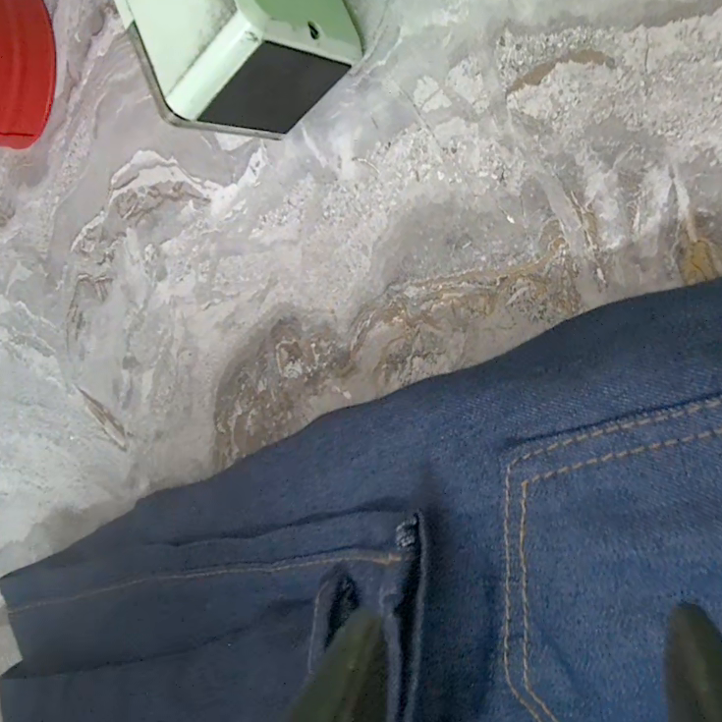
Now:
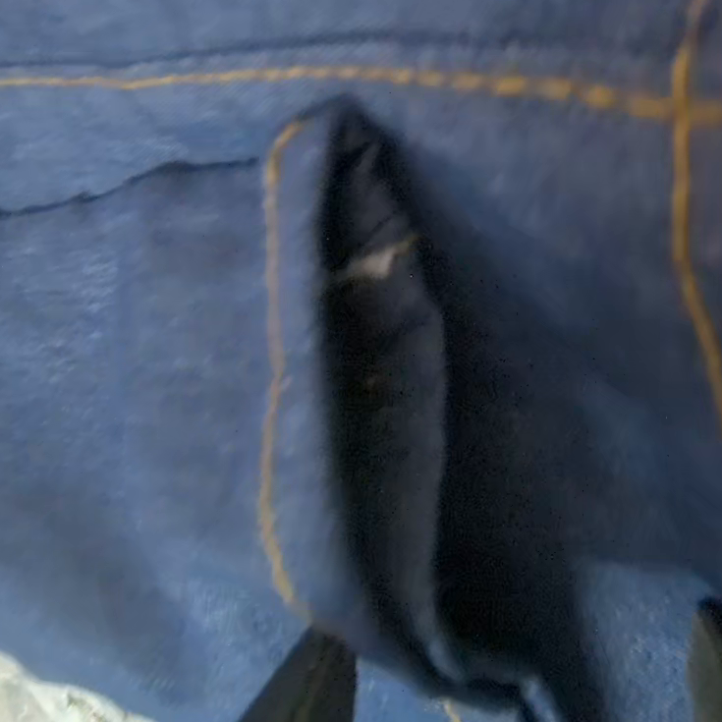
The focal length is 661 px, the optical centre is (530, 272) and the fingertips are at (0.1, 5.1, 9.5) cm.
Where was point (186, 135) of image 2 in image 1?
[288, 589]
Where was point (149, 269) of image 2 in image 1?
[261, 653]
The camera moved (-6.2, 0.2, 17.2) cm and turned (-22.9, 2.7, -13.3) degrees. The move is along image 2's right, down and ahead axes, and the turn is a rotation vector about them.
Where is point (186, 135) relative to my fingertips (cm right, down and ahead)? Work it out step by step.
Same point in image 1: (288, 589)
Lens distortion: small, but non-square pixels can throw off triangulation
Depth ≈ 9.8 cm
Right of the camera = (x − centre x) × depth / focal length = (186 − 530) × 9.8 / 661 = -5.1 cm
Down from the camera = (y − centre y) × depth / focal length = (135 − 272) × 9.8 / 661 = -2.0 cm
Offset = (right, down, depth) − fingertips = (-5.1, -2.0, 9.8) − (0.1, 5.1, 9.5) = (-5.2, -7.1, 0.3) cm
Is that point where the fingertips would close? no
